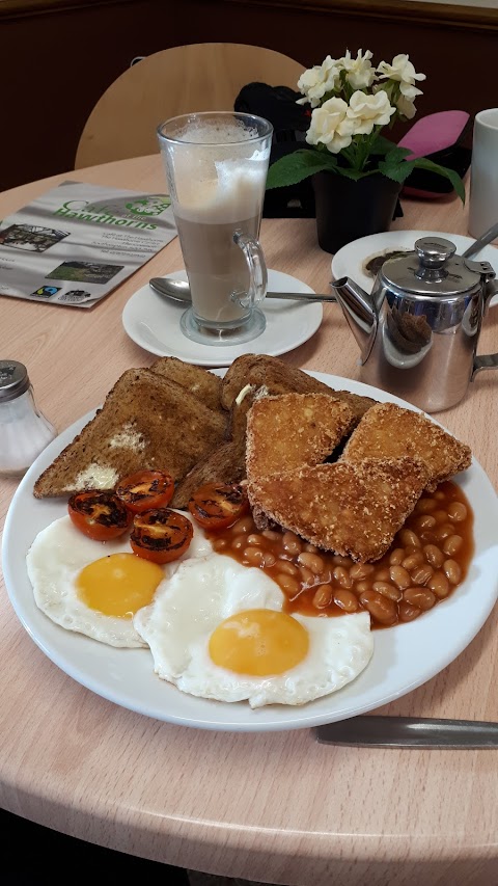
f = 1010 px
The real-world length of the metal teaspoon near (184, 292) comes to approximately 14 cm.
At its longest, the white plate near (172, 342) measures roughly 14 cm.
Ranking the fried egg near (247, 637) and the latte glass near (220, 219) by depth, the farther comes out as the latte glass.
Relative to the camera, the white plate near (172, 342) sits at a depth of 70 cm.
The longest side of the fried egg near (247, 637) is approximately 11 cm.
Measured end to end, the latte glass near (220, 219) is approximately 16 cm.
